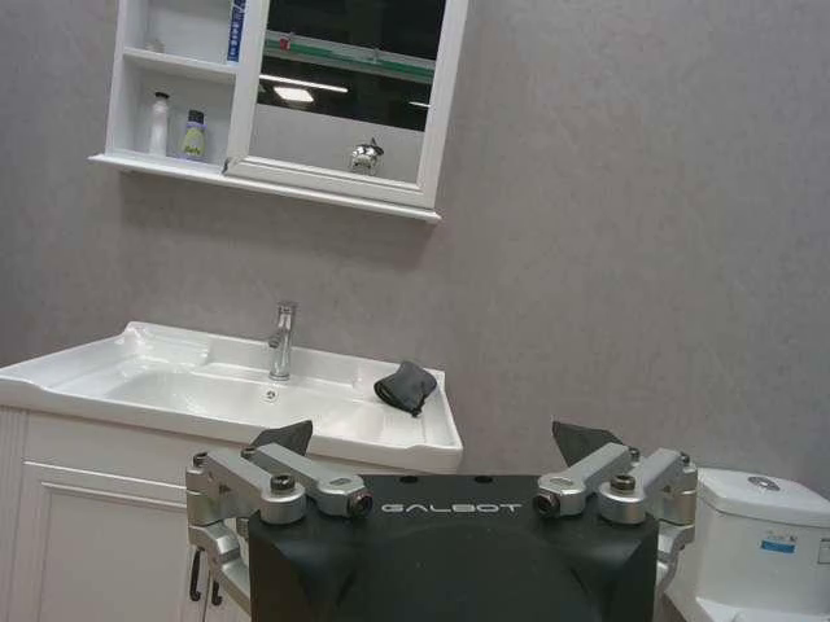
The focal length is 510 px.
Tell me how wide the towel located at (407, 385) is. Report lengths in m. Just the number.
0.095
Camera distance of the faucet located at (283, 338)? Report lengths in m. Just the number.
1.126
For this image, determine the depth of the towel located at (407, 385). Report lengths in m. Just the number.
1.081
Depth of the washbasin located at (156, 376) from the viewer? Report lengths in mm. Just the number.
1097
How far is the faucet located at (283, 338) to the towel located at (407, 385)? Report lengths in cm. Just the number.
29.8
